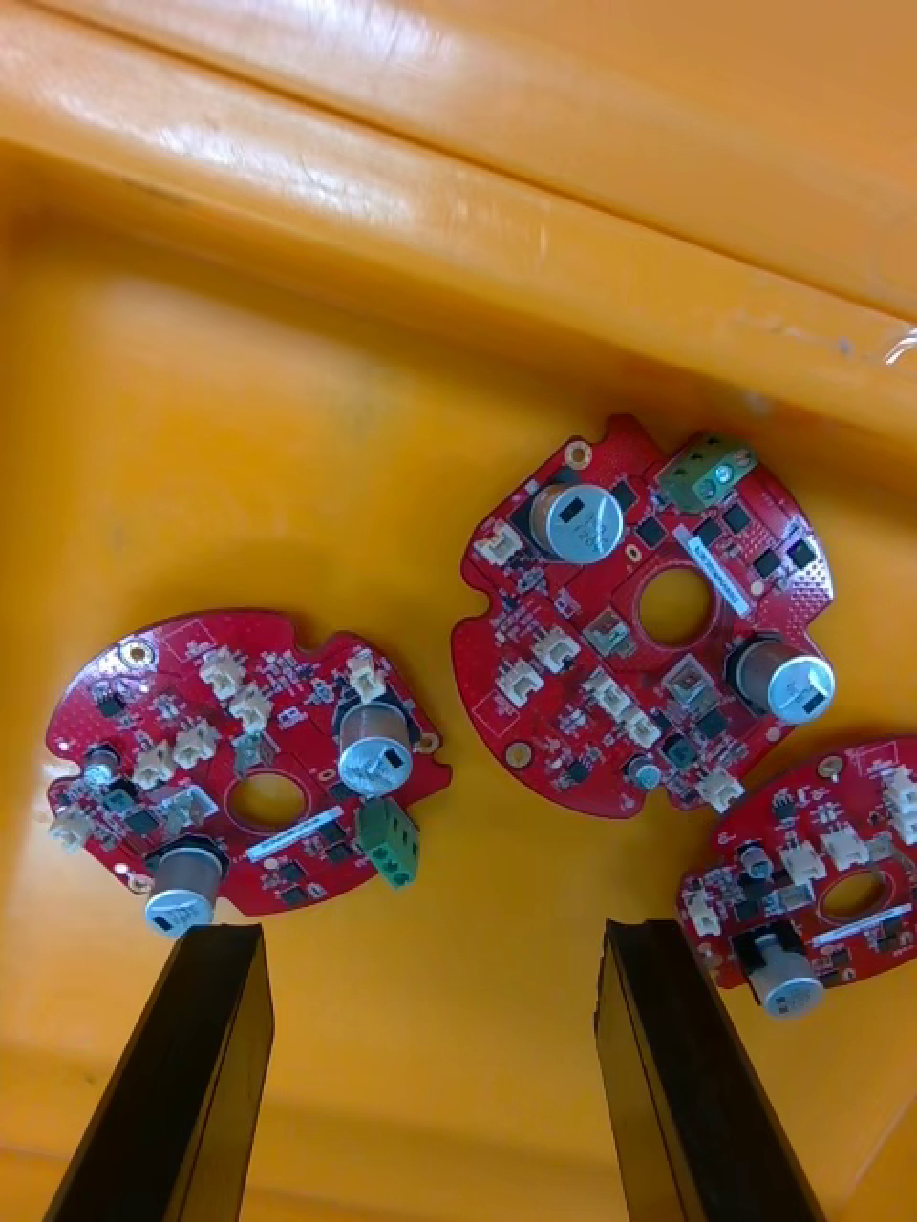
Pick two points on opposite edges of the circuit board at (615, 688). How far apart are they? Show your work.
True size ≈ 8.3 cm
Opposite edges: (581, 809), (680, 466)
Size in pixels = √((680 − 581)² + (809 − 466)²) = 357 px
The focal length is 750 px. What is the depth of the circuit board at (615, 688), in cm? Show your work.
Depth = focal length × true size / size in pixels = 750 × 8.3 / 357 = 17.4 cm
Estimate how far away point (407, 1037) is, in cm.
21.7
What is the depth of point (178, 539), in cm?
16.9
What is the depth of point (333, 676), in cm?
17.1
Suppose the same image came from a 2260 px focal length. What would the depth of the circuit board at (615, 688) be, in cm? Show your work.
Depth = focal length × true size / size in pixels = 2260 × 8.3 / 357 = 52.5 cm
